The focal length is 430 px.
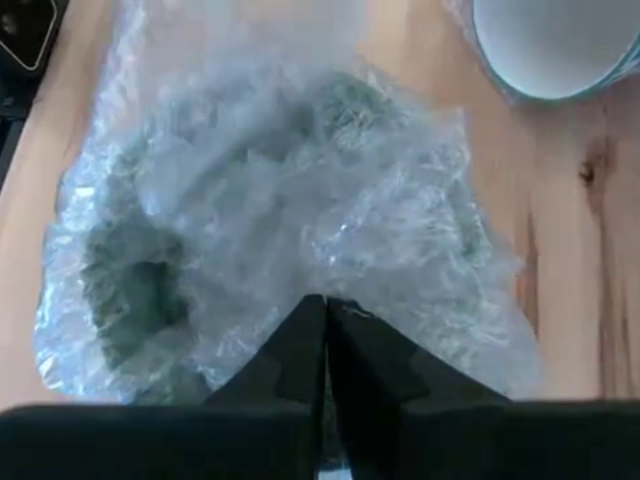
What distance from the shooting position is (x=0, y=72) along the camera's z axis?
0.637 ft

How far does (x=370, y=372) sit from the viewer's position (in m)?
0.07

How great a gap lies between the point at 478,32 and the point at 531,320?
0.14 m

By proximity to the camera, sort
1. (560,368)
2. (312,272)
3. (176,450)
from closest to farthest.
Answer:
(176,450)
(312,272)
(560,368)

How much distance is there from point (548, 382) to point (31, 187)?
24.9 cm

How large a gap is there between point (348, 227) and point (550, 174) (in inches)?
5.95

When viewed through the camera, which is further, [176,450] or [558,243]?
[558,243]

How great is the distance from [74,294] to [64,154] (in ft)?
0.42

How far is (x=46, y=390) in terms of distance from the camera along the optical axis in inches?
6.91

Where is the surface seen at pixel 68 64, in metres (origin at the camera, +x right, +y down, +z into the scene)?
(-0.131, -0.092, 0.216)

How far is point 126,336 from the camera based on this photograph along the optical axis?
0.10 meters

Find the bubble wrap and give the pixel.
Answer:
(324, 247)

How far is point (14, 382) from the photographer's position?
175mm

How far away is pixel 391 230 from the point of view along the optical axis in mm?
103

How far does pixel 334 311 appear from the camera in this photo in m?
0.09

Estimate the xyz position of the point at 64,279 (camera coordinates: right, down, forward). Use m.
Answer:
(-0.065, 0.010, 0.106)

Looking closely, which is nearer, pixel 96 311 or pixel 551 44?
pixel 96 311

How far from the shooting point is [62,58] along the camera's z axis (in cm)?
21.7
